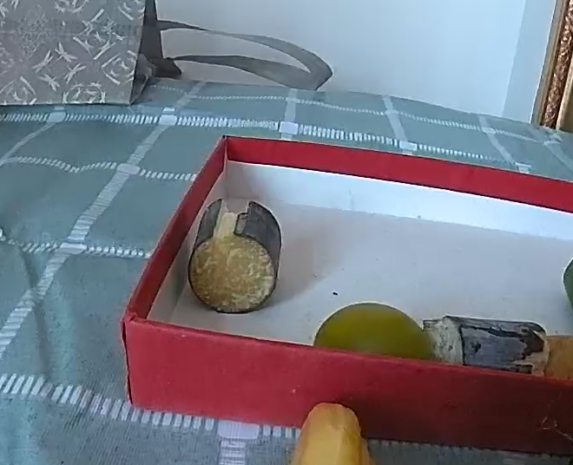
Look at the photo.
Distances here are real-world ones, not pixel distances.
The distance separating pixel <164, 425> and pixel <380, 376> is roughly 6.8 cm.
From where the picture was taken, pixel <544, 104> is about 70.4 cm away.
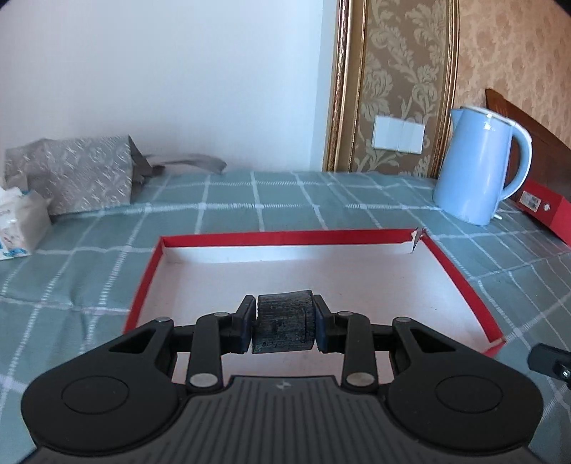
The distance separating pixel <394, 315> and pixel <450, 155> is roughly 40.6 cm.
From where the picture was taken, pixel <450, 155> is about 45.5 cm away.
